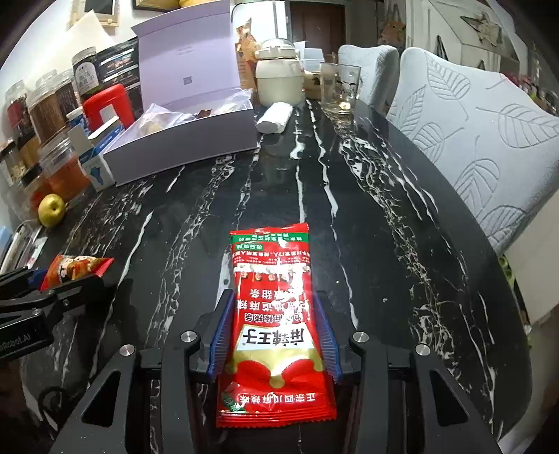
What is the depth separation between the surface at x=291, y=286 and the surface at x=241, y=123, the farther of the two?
roughly 12.3 centimetres
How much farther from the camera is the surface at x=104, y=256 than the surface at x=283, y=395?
roughly 8.7 centimetres
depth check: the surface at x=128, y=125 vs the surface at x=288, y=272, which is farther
the surface at x=128, y=125
